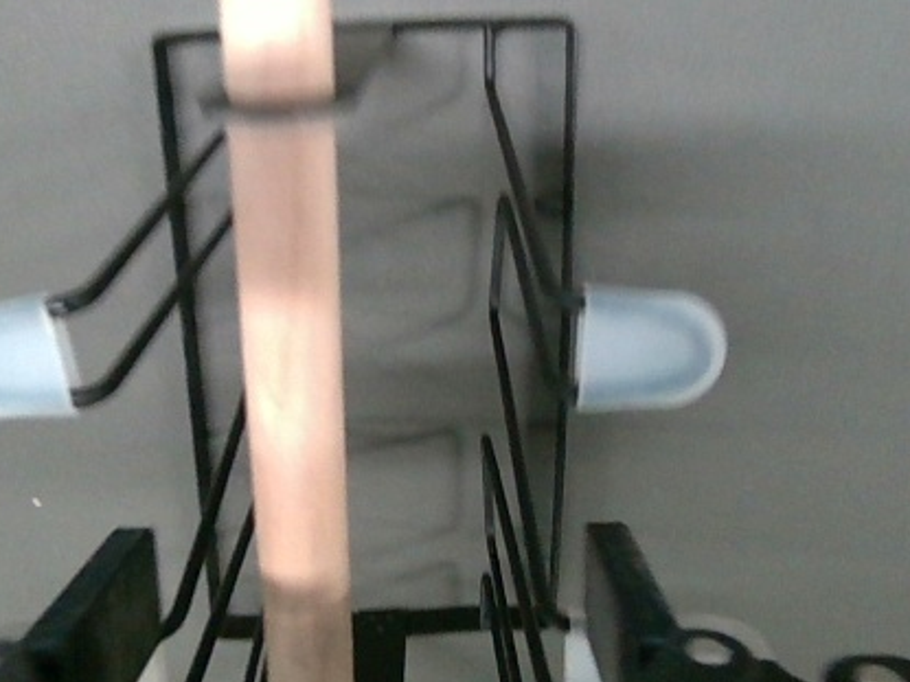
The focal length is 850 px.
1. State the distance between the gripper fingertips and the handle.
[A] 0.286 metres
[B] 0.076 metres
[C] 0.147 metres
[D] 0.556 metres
[B] 0.076 metres
